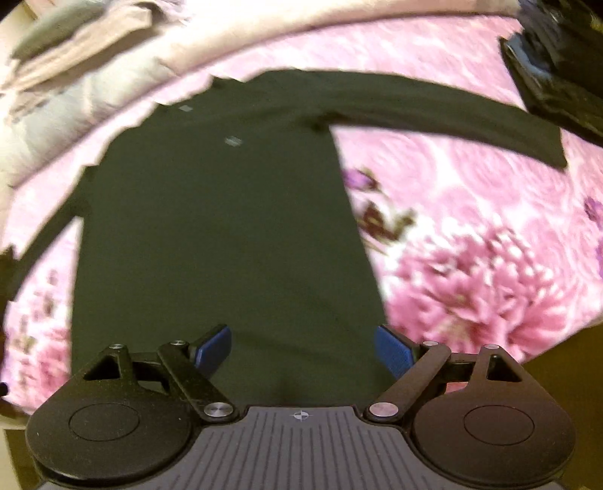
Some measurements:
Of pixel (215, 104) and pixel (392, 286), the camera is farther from pixel (215, 104).
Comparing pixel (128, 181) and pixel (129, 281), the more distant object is pixel (128, 181).
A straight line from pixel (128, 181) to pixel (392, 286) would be 0.477 m long.
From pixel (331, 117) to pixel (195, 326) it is 0.364 m.
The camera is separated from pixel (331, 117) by 0.396 m.
